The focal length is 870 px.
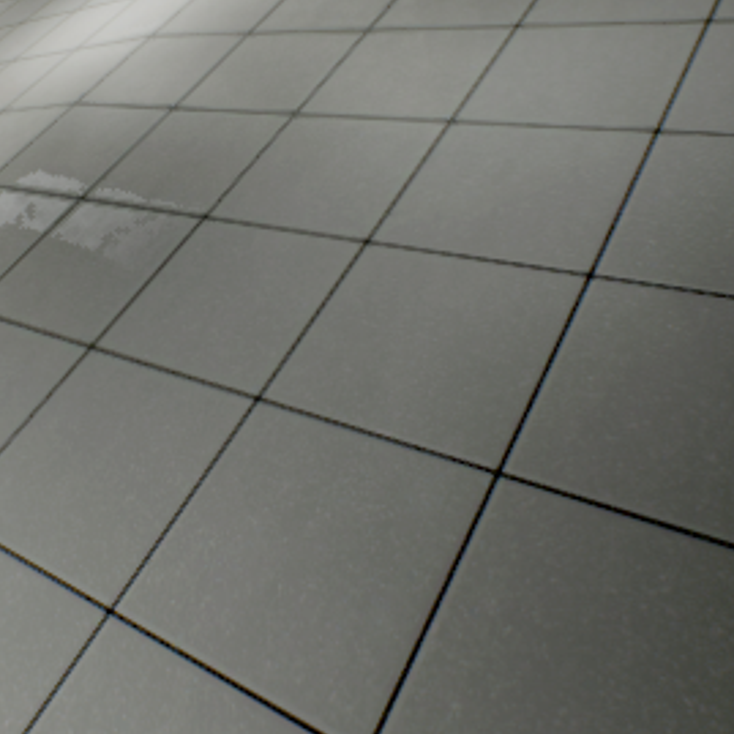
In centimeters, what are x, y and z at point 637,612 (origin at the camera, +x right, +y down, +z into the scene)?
(36, 32, 141)

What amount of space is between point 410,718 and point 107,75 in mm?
2604

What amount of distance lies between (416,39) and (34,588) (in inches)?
77.6

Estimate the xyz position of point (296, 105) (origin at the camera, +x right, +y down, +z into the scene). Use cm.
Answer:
(-22, -81, 262)

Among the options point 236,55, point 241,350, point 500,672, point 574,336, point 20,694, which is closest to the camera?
point 500,672

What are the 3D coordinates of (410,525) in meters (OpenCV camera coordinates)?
(0.06, 0.25, 1.57)

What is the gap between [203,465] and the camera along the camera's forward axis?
5.72 feet

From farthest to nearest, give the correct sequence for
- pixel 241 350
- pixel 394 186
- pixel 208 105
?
pixel 208 105, pixel 394 186, pixel 241 350

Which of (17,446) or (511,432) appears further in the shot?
(17,446)

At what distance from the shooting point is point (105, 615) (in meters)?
1.56

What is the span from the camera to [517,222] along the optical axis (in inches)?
79.8

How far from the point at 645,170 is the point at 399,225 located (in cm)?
54

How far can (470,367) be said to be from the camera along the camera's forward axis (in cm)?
177

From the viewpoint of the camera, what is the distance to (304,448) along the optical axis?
1.72 meters

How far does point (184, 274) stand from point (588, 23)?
1370 mm

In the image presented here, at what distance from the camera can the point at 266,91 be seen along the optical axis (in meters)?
2.73

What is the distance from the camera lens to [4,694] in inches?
59.1

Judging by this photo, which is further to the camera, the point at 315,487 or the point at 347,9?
the point at 347,9

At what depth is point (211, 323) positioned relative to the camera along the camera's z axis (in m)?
2.02

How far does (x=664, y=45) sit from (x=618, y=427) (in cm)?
125

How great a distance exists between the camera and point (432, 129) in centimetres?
235

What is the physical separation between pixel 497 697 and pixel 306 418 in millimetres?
601

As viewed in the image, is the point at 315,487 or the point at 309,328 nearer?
the point at 315,487
